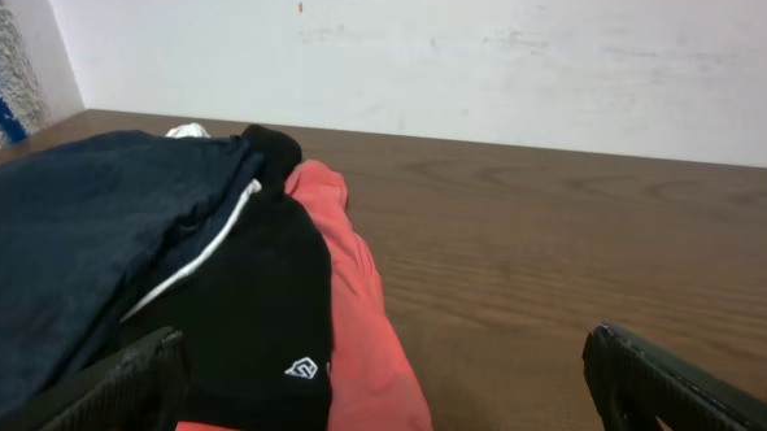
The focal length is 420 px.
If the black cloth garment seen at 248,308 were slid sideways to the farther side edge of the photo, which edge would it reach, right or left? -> Right
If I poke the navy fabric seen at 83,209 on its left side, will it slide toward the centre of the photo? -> Yes
